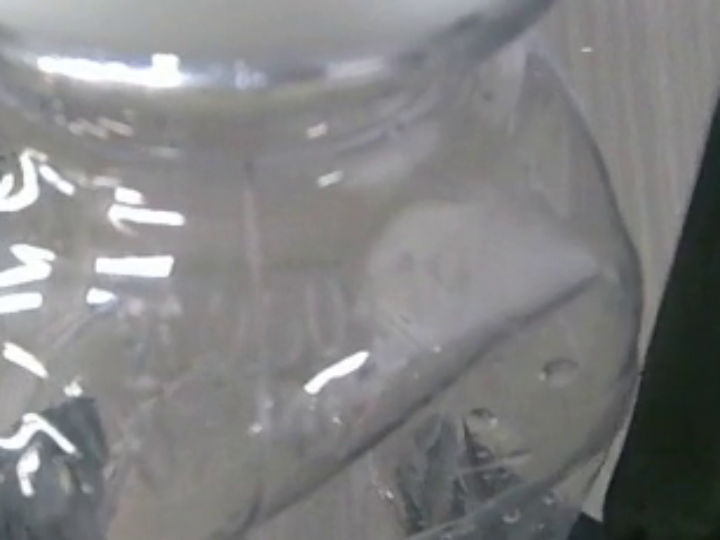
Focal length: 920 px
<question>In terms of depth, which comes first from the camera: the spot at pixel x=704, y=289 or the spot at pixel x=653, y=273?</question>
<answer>spot at pixel x=704, y=289</answer>
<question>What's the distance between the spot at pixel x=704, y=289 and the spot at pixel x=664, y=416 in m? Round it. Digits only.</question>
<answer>0.01</answer>
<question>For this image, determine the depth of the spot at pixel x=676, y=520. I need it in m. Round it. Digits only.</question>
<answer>0.08</answer>
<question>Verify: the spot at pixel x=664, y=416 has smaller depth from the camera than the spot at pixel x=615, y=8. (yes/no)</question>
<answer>Yes.</answer>
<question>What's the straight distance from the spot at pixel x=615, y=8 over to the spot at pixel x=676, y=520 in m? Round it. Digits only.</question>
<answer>0.47</answer>
